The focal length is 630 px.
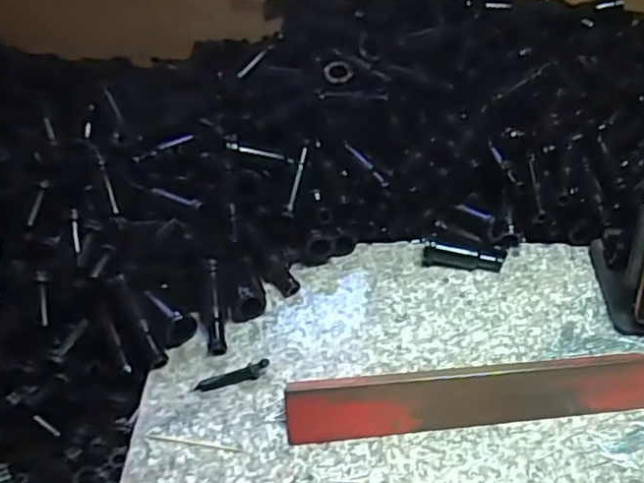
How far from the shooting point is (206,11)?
711mm

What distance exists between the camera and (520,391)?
1.339 feet

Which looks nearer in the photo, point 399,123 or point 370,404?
point 370,404

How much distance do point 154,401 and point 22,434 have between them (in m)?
0.08

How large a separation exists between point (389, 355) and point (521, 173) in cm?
20.5

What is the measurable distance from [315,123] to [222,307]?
179 mm

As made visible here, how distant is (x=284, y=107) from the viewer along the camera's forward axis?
1.857 ft

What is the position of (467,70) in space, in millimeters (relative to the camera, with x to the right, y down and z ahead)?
(132, -150, 570)

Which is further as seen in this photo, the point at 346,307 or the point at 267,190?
the point at 267,190

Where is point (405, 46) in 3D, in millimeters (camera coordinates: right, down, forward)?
(79, -170, 589)

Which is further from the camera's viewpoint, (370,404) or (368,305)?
(368,305)

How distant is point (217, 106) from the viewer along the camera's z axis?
608 millimetres

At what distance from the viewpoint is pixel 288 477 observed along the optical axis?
0.39 m

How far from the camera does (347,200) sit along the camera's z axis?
552 millimetres

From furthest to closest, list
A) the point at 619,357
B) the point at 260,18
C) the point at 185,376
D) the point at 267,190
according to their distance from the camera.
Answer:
the point at 260,18 > the point at 267,190 > the point at 185,376 > the point at 619,357

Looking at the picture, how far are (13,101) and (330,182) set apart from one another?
1.046 feet

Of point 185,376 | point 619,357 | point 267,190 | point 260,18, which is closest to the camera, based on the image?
point 619,357

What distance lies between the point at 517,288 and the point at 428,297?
7.7cm

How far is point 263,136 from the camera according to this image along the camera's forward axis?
559 mm

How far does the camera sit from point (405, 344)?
0.47 meters

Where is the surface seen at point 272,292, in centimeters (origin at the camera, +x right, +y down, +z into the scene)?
(-3.6, 4.3, 51.7)

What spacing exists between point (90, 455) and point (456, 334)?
26.2 cm

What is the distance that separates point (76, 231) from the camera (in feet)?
1.69
